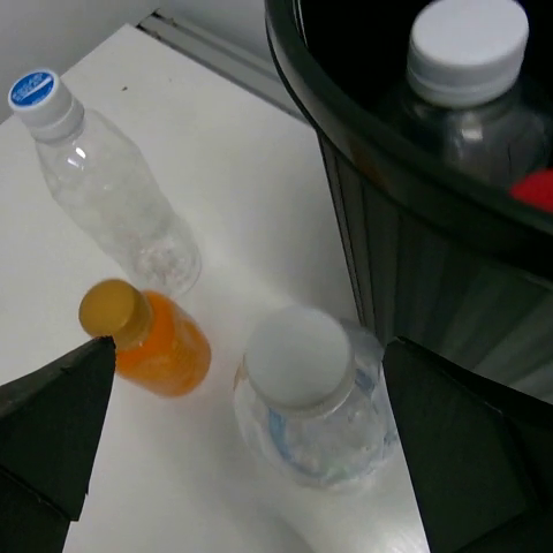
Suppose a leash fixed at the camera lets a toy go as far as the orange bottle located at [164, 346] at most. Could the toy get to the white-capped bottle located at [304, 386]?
yes
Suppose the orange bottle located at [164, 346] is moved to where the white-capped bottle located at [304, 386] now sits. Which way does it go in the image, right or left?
right
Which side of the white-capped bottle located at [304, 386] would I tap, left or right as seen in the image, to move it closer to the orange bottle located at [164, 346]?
right
